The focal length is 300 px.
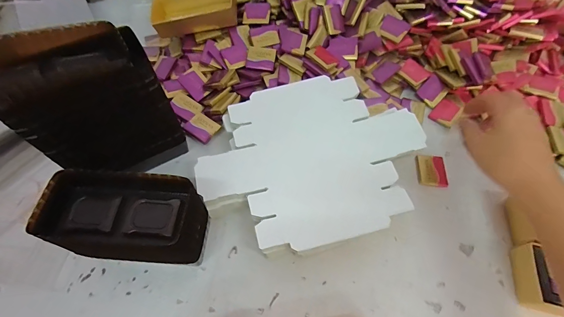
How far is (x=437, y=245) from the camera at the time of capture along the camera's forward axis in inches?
12.29

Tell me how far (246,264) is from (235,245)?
2.3cm

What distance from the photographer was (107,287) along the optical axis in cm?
28.6

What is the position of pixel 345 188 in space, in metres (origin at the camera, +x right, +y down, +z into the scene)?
(0.066, 0.031, 0.311)

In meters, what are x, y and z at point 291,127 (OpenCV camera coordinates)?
(0.011, -0.035, 0.341)

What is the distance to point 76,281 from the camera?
0.290 metres

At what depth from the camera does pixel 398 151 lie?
1.061 ft

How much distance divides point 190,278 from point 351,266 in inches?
6.30

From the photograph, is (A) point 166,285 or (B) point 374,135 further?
(B) point 374,135

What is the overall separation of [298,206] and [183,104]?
20.3 centimetres

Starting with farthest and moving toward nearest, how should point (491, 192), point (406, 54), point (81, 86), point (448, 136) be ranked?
point (406, 54)
point (448, 136)
point (491, 192)
point (81, 86)

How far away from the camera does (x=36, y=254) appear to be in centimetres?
30.0

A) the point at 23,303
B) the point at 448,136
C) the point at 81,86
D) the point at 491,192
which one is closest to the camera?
the point at 81,86

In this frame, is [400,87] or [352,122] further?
[400,87]

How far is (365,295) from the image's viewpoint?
0.289 metres

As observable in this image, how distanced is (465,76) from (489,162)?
0.166m

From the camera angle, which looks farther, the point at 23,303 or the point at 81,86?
the point at 23,303

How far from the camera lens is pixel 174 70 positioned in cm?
41.7

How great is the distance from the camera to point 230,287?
0.289 meters

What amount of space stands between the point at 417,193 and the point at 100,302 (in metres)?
0.347

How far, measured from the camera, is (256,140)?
33.7 cm

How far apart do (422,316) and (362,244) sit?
0.269 feet

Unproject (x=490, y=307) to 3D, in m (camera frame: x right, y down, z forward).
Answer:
(0.197, 0.141, 0.282)
